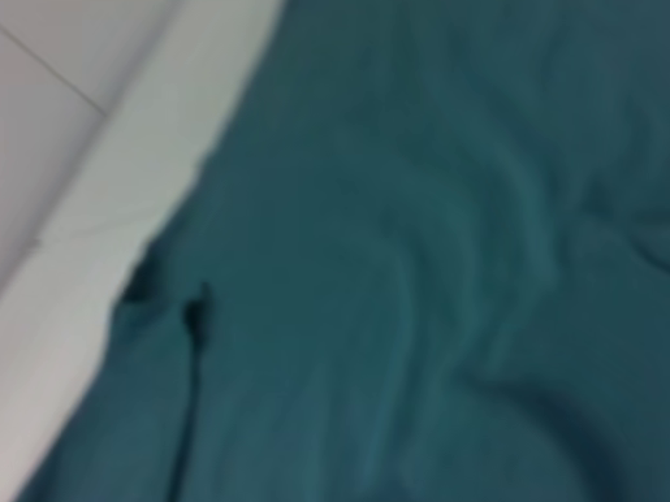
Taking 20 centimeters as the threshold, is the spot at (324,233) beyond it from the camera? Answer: Yes
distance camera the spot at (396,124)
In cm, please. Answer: 51.3
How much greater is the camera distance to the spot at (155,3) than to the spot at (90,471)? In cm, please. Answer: 59.8
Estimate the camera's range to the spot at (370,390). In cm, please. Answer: 38.0
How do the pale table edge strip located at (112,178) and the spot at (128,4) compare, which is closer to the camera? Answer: pale table edge strip located at (112,178)
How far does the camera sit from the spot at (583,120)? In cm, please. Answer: 39.0
